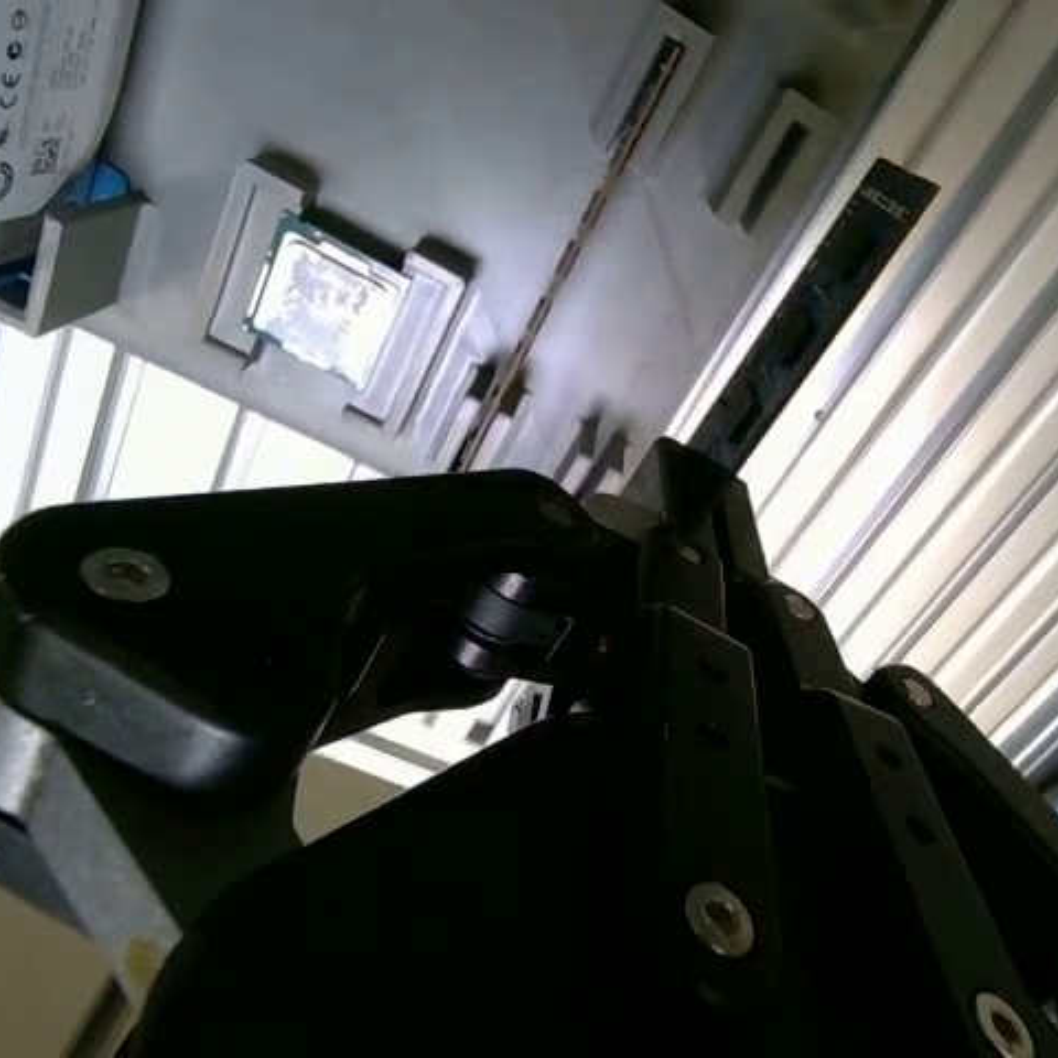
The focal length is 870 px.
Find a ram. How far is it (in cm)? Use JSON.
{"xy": [810, 311], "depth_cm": 13.9}
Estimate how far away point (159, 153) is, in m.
0.234
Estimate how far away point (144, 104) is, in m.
0.228
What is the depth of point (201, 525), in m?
0.081
